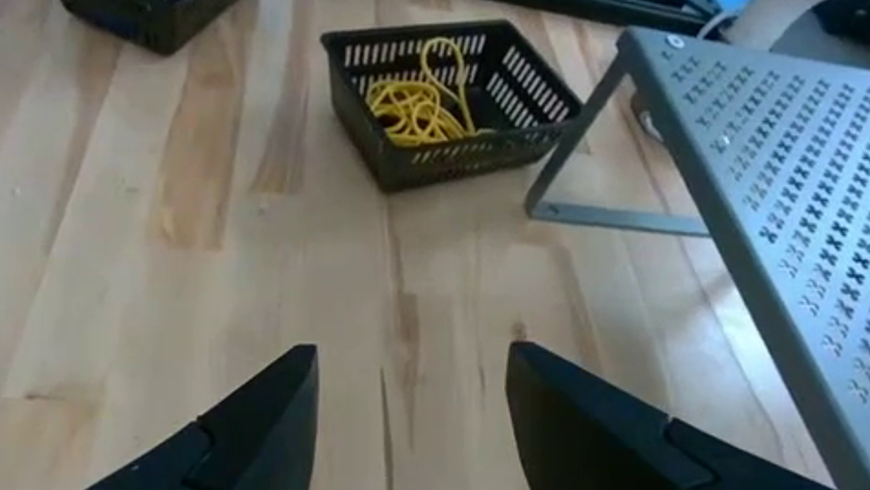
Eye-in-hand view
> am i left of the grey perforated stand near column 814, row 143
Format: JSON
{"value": true}
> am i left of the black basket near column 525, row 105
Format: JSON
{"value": true}
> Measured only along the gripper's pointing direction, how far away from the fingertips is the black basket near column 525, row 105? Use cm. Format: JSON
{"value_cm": 35.0}
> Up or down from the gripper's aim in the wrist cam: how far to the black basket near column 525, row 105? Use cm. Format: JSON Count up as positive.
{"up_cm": 2.2}
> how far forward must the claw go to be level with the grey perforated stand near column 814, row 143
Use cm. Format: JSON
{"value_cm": 17.8}
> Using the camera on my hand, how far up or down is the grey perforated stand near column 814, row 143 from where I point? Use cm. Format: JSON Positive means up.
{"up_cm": 1.9}
